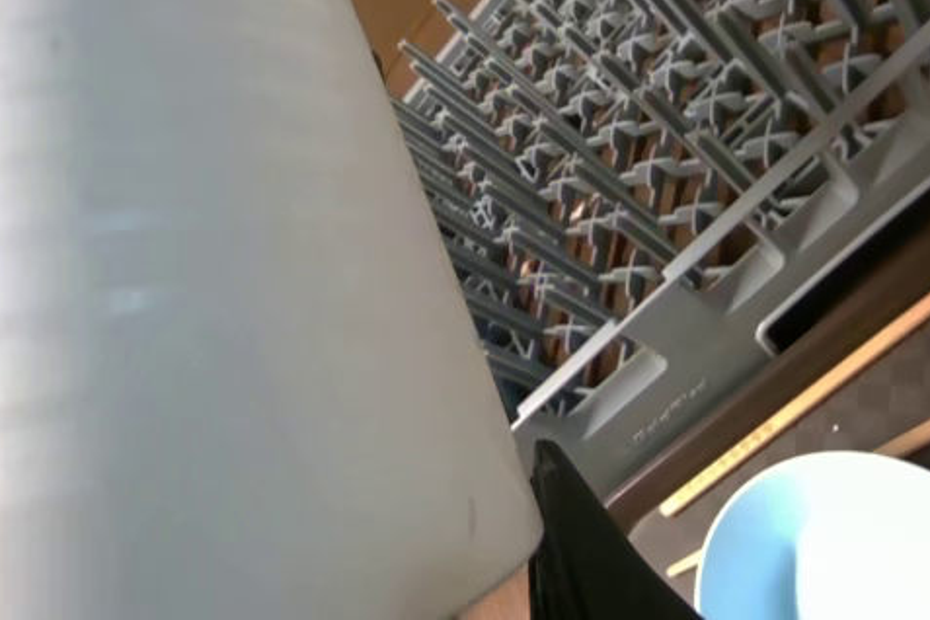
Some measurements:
how far left right up down to get on the white bowl at [851, 539]
Give it in centimetres.
Answer:
15.9 cm right; 13.7 cm down
what depth is the white bowl at [851, 539] at
Give it in centimetres.
Answer:
25.7 cm
